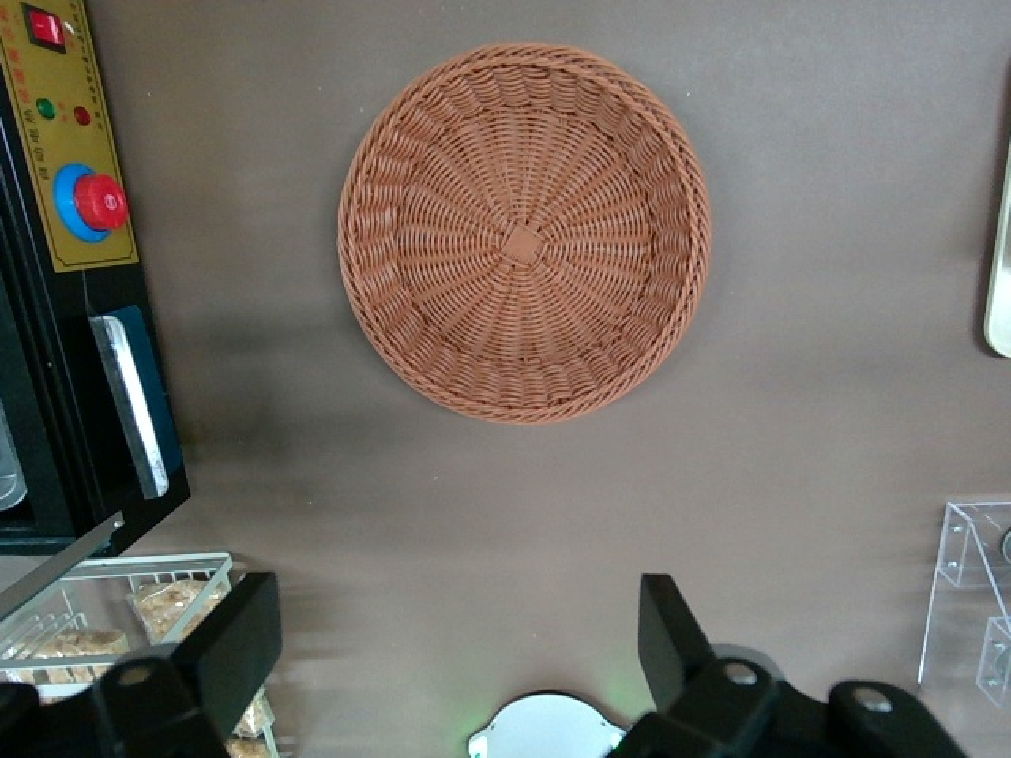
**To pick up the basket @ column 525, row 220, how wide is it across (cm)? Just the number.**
29.1

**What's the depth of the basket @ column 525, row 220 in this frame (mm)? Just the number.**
515

